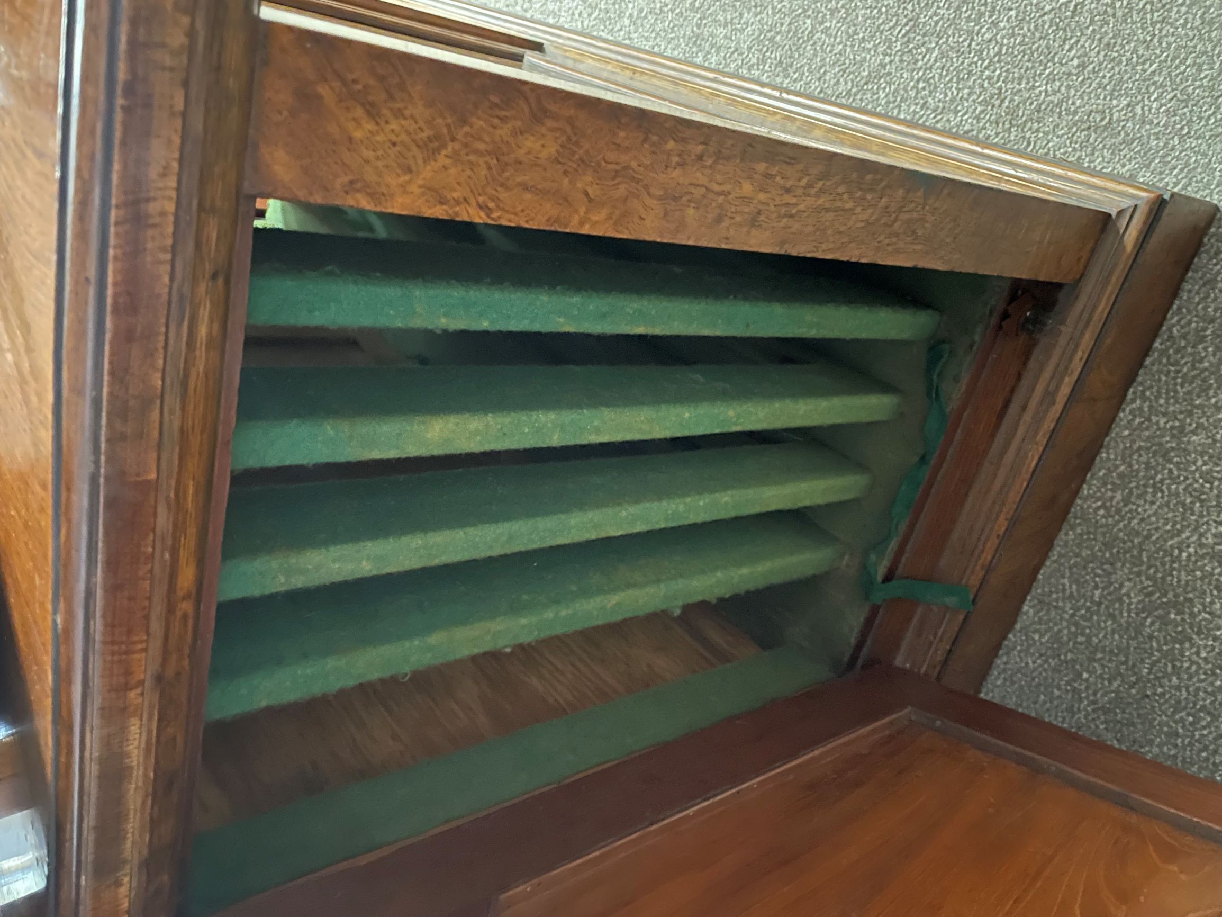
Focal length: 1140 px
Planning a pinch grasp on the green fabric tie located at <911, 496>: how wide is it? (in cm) 1.7 cm
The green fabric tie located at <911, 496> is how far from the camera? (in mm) 804 mm
